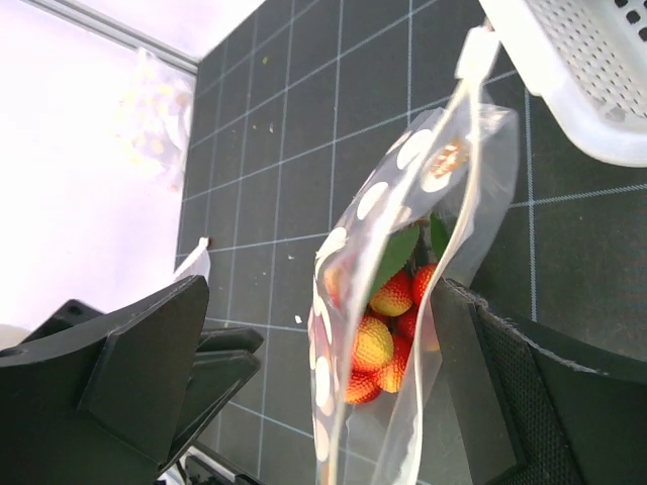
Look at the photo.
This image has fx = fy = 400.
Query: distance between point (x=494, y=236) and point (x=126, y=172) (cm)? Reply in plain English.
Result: distance from point (x=494, y=236) to point (x=126, y=172) is roughly 69.1 cm
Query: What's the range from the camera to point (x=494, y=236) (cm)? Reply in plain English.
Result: Point (x=494, y=236) has a depth from the camera of 29.9 cm.
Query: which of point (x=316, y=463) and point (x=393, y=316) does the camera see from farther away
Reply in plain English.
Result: In terms of distance to the camera, between point (x=316, y=463) and point (x=393, y=316) the larger belongs to point (x=316, y=463).
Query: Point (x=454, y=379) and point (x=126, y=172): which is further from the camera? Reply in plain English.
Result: Between point (x=454, y=379) and point (x=126, y=172), the greater distance from the camera belongs to point (x=126, y=172).
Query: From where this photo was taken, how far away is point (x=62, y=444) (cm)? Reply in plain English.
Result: The depth at point (x=62, y=444) is 7.2 cm.
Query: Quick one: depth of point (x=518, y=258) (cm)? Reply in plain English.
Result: The camera's distance to point (x=518, y=258) comes out to 28.3 cm.
